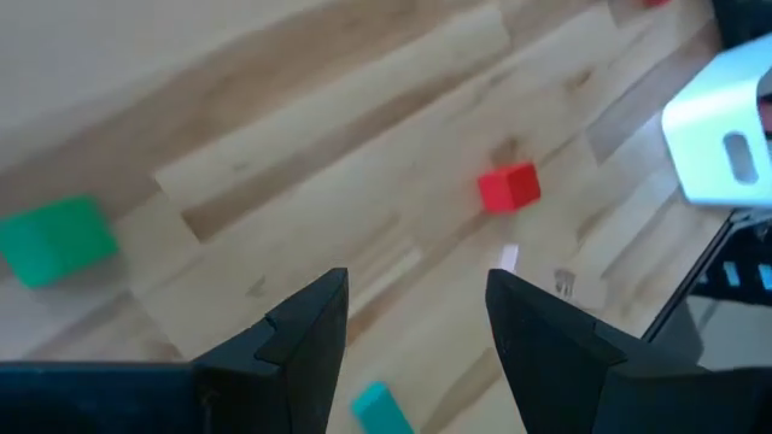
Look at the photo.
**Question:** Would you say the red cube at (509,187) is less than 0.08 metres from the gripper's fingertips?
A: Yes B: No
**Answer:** B

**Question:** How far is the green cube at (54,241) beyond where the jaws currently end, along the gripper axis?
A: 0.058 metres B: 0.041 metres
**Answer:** A

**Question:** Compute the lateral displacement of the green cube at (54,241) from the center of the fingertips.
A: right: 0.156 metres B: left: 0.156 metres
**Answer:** B

